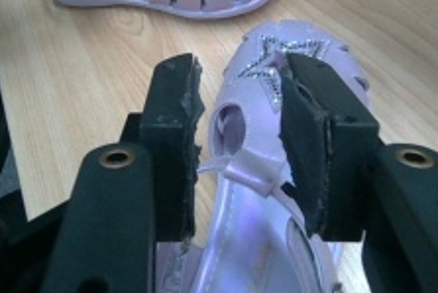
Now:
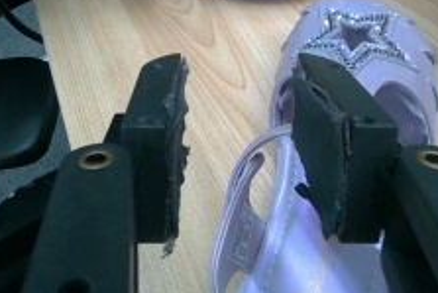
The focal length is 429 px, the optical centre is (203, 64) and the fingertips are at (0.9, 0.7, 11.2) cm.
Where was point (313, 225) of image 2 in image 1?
[247, 251]
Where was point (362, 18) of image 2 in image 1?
[295, 46]
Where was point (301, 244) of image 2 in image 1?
[236, 270]
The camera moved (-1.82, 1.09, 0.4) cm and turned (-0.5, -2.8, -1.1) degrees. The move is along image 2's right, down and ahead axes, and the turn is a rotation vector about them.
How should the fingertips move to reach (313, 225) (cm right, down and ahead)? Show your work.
Same point in image 1: (247, 251)
Lens distortion: small
Corrected for the turn = (247, 251) rotated by (0.5, 2.8, 1.1) degrees = (265, 249)
Shift in x = 265 - 313 = -48 px
Pixels from centre = 265 - 203 = 62 px
Depth = (focal length * move right - pixels from centre * move ahead) / shift = (429 * (-1.82) - 62 * 0.4) / (-48) = (-780.78 - 24.8) / (-48) = -805.58 / (-48) = 16.8 cm
Right of the camera = (x - centre x) * depth / focal length = (313 - 203) * 16.8 / 429 = 4.3 cm
Down from the camera = (y - centre y) * depth / focal length = (225 - 64) * 16.8 / 429 = 6.3 cm
Offset = (right, down, depth) - fingertips = (4.3, 6.3, 16.8) - (0.9, 0.7, 11.2) = (3.4, 5.6, 5.6) cm
If I closed now, would that point be between the fingertips? no
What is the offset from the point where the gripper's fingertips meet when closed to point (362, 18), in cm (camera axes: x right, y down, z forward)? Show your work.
Same point in image 1: (295, 46)
Lens distortion: small
Corrected for the turn = (295, 46) rotated by (0.5, 2.8, 1.1) degrees = (318, 44)
Shift in x = 318 - 362 = -44 px
Pixels from centre = 318 - 203 = 115 px
Depth = (focal length * move right - pixels from centre * move ahead) / shift = (429 * (-1.82) - 115 * 0.4) / (-44) = (-780.78 - 46) / (-44) = -826.78 / (-44) = 18.8 cm
Right of the camera = (x - centre x) * depth / focal length = (362 - 203) * 18.8 / 429 = 7.0 cm
Down from the camera = (y - centre y) * depth / focal length = (18 - 64) * 18.8 / 429 = -2.0 cm
Offset = (right, down, depth) - fingertips = (7.0, -2.0, 18.8) - (0.9, 0.7, 11.2) = (6.1, -2.7, 7.6) cm
If I closed now, would that point be between the fingertips? no
